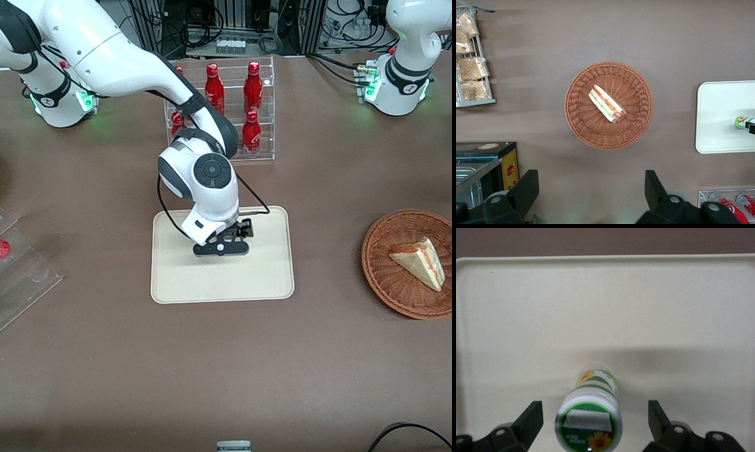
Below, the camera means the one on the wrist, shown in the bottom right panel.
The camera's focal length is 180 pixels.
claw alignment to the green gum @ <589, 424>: 0.3 cm left, 0.5 cm down
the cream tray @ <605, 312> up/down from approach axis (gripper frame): 7.8 cm up
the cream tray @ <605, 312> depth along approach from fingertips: 7.2 cm
